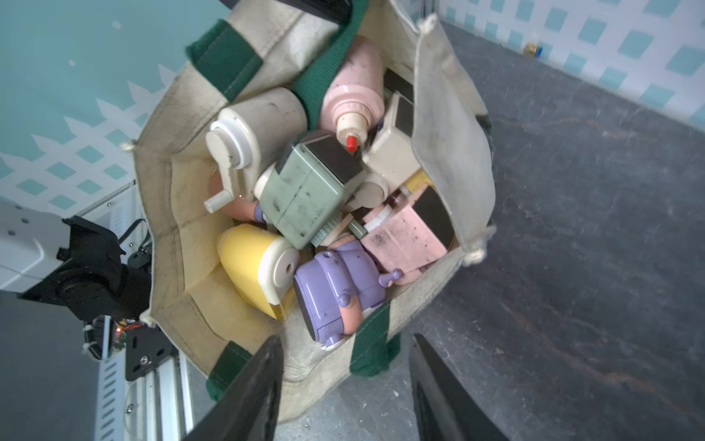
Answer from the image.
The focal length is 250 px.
Operator: In the wrist view, how should the gripper be shifted to sit in line with the green sharpener near x=304, y=194?
a) 3 centimetres to the left, 2 centimetres up
b) 3 centimetres to the right, 2 centimetres up
Robot: a
Operator: Are you pointing at the pencil sharpeners closely enough that the miss is under 5 centimetres?
a) No
b) Yes
Robot: b
Operator: what in-plane offset gets the end effector aligned with the cream sharpener near x=263, y=121 in the wrist cam view
a) 7 centimetres to the right, 6 centimetres down
b) 7 centimetres to the right, 6 centimetres up
c) 7 centimetres to the left, 6 centimetres down
d) 7 centimetres to the left, 6 centimetres up
Robot: d
Operator: How far must the jaws travel forward to reach the level of the yellow sharpener near x=253, y=266?
a) 20 centimetres
b) 36 centimetres
c) 64 centimetres
d) 11 centimetres
Robot: d
Operator: Find: distance between gripper tips and the purple sharpener near x=336, y=293.
a) 2 centimetres
b) 5 centimetres
c) 1 centimetre
d) 11 centimetres
Robot: d
Operator: Give the horizontal offset in the image from the fingertips to the pink sharpener near x=405, y=239.
a) 5 centimetres to the left
b) 5 centimetres to the right
Robot: b
Operator: With 20 centimetres more along my pointing direction, would I still be short of the green sharpener near x=304, y=194?
a) Yes
b) No
Robot: b
Operator: How far does the yellow sharpener near x=253, y=266 sit to either side of the jaws?
a) 8 centimetres to the right
b) 8 centimetres to the left
Robot: b
